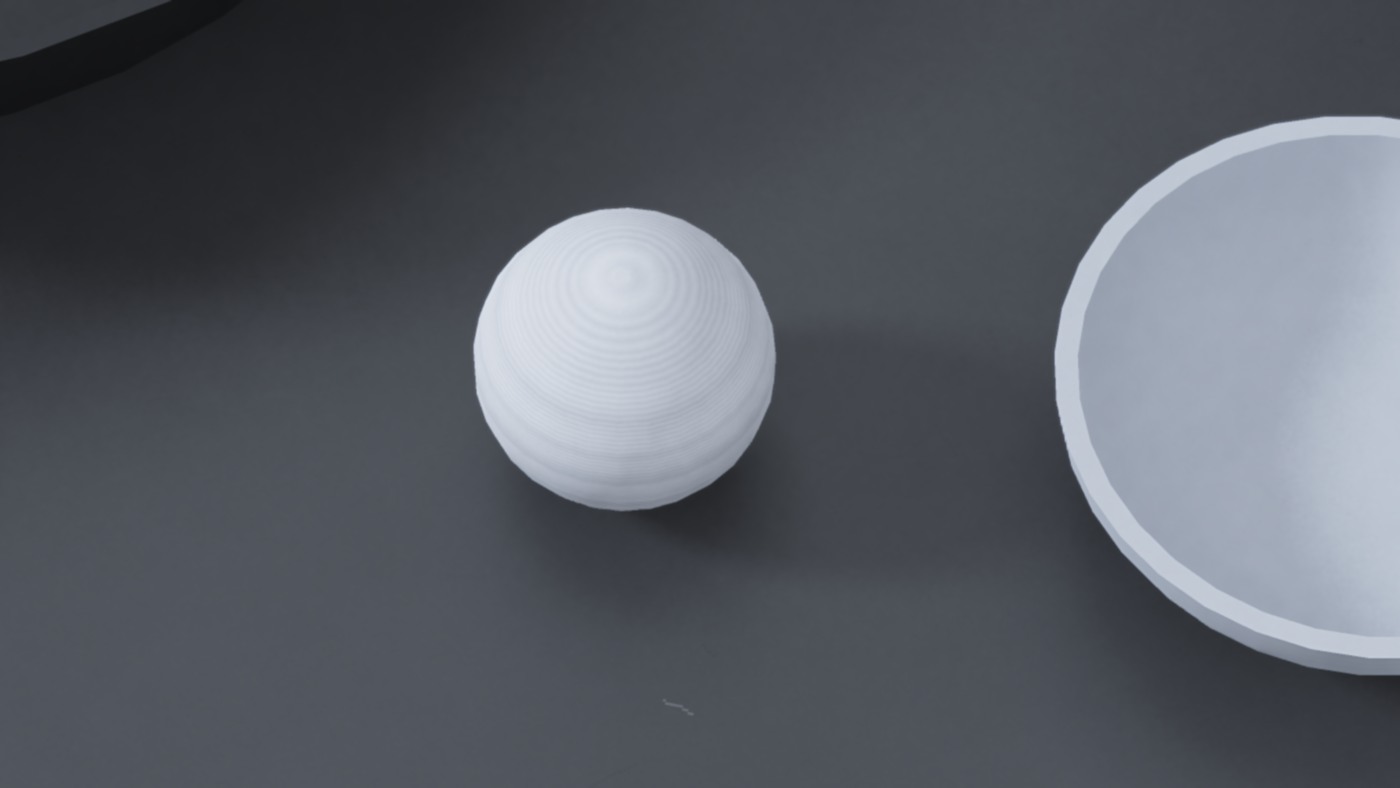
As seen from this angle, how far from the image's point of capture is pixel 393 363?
663 millimetres

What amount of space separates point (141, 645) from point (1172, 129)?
163mm

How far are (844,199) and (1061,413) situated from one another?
0.06 meters

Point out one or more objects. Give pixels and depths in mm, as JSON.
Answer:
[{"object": "ball", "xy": [624, 359], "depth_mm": 620}]

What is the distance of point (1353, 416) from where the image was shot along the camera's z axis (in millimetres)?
654

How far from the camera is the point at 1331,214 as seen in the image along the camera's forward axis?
0.66 metres

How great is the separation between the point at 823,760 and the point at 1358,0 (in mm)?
146

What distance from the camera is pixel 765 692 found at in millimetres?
637

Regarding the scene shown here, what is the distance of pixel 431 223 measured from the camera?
0.68 metres

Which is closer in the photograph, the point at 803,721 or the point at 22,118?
the point at 803,721

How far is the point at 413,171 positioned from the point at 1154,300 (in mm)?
106

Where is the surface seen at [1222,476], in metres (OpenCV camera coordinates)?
(0.070, 0.011, 0.649)

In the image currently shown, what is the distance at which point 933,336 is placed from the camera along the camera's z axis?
666 mm

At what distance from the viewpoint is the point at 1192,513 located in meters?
0.65

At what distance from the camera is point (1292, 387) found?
2.154 ft

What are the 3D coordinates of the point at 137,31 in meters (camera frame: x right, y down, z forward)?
(-0.076, -0.049, 0.656)

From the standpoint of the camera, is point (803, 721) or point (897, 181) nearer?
point (803, 721)
